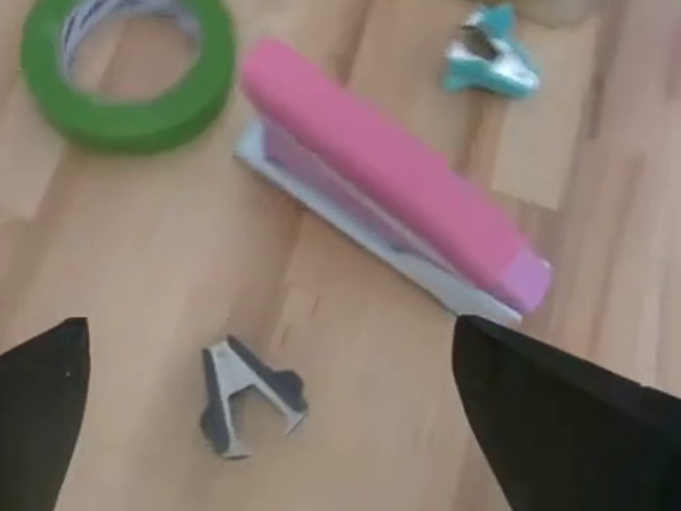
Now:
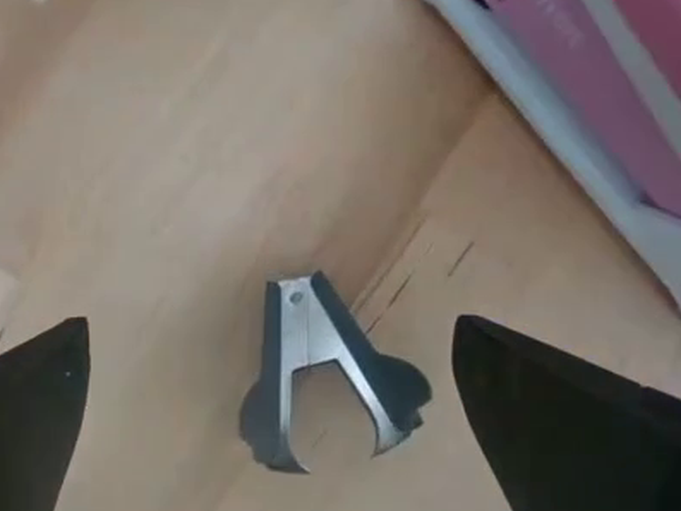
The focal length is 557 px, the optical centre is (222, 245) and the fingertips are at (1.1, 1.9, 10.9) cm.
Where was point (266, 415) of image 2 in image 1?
[215, 422]
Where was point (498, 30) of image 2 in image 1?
[294, 177]
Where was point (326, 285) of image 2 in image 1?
[236, 342]
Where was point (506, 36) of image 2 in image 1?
[300, 180]
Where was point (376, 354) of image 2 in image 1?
[273, 372]
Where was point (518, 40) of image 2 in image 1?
[307, 180]
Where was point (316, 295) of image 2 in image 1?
[232, 349]
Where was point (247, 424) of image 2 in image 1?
[205, 429]
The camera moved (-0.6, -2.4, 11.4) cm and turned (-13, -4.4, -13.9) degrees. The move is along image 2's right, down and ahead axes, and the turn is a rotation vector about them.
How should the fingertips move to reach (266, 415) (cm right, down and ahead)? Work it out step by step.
Same point in image 1: (215, 422)
Lens distortion: small
Without the rotation = (215, 422) rotated by (13, 4.4, 13.9) degrees = (231, 290)
Disparity in y = 290 - 415 = -125 px
Pixels from centre = 290 - 245 = 45 px
Depth = (focal length * move down - pixels from centre * move ahead) / disparity = (557 * (-2.4) - 45 * 11.4) / (-125) = (-1336.8 - 513) / (-125) = -1849.8 / (-125) = 14.8 cm
Right of the camera = (x - centre x) * depth / focal length = (266 - 222) * 14.8 / 557 = 1.2 cm
Down from the camera = (y - centre y) * depth / focal length = (415 - 245) * 14.8 / 557 = 4.5 cm
From the fingertips = (right, down, depth) - fingertips = (1.2, 4.5, 14.8) - (1.1, 1.9, 10.9) = (0.1, 2.6, 3.9) cm
Between the fingers? no
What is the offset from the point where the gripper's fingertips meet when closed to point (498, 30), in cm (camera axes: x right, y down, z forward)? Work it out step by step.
Same point in image 1: (294, 177)
Lens distortion: small
Without the rotation = (294, 177) rotated by (13, 4.4, 13.9) degrees = (374, 69)
Disparity in x = 374 - 498 = -124 px
Pixels from centre = 374 - 222 = 152 px
Depth = (focal length * move right - pixels from centre * move ahead) / disparity = (557 * (-0.6) - 152 * 11.4) / (-124) = (-334.2 - 1732.8) / (-124) = -2067 / (-124) = 16.7 cm
Right of the camera = (x - centre x) * depth / focal length = (498 - 222) * 16.7 / 557 = 8.3 cm
Down from the camera = (y - centre y) * depth / focal length = (30 - 245) * 16.7 / 557 = -6.4 cm
From the fingertips = (right, down, depth) - fingertips = (8.3, -6.4, 16.7) - (1.1, 1.9, 10.9) = (7.2, -8.3, 5.8) cm
Between the fingers? no
